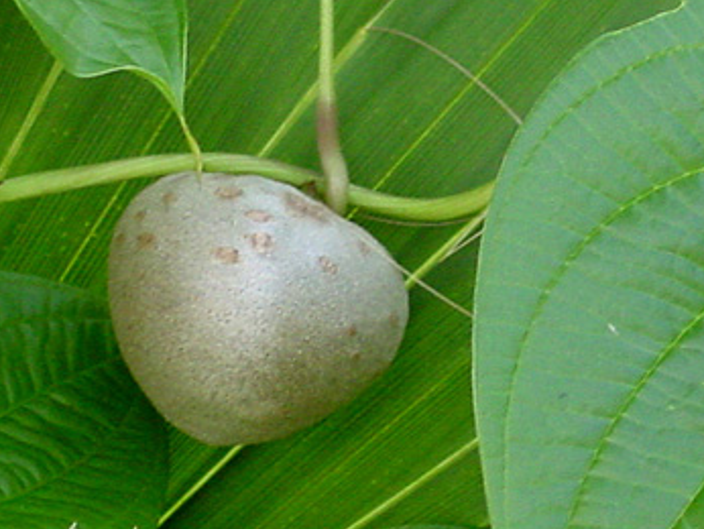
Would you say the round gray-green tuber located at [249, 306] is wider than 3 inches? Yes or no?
no
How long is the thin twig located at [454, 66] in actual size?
Roughly 1.6 inches.
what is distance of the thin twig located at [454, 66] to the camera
17.8 inches from the camera.
